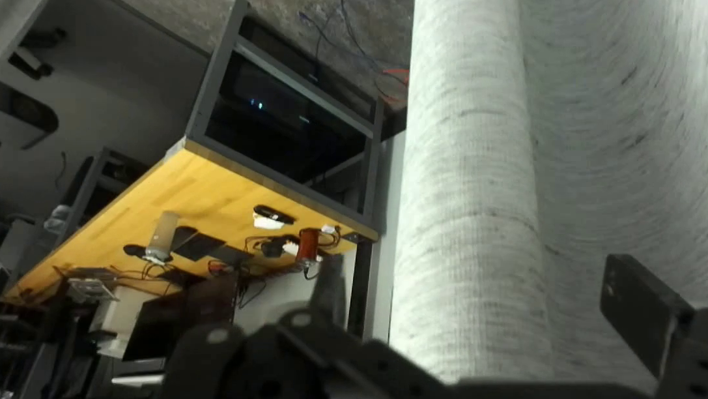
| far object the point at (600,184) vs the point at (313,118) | point at (313,118) |
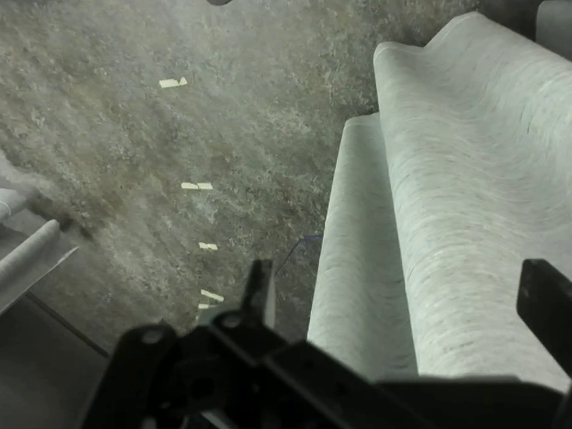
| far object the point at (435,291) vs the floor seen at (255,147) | floor seen at (255,147) |
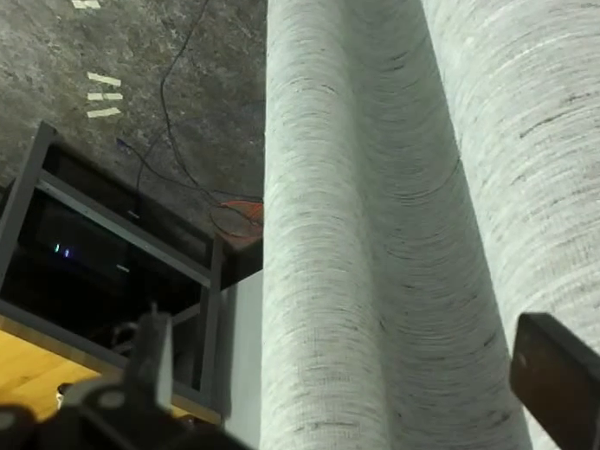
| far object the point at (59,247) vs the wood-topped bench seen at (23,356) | point at (59,247) |
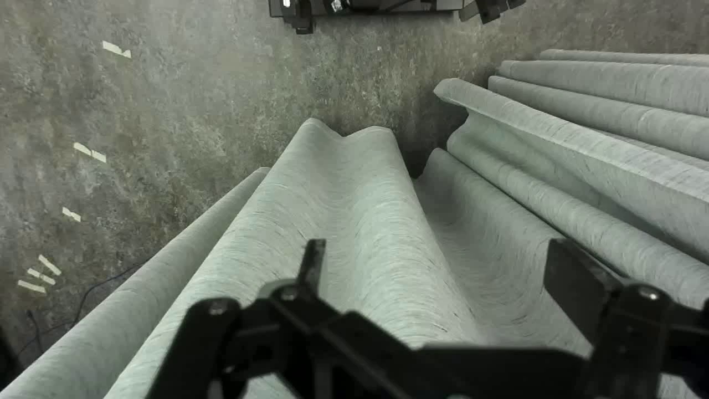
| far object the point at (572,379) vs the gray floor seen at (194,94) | gray floor seen at (194,94) |
